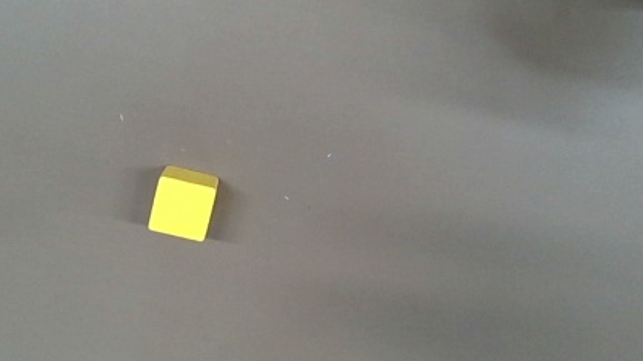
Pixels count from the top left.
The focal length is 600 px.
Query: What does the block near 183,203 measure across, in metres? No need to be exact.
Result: around 0.05 metres
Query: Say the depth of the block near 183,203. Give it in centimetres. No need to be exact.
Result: around 51 centimetres
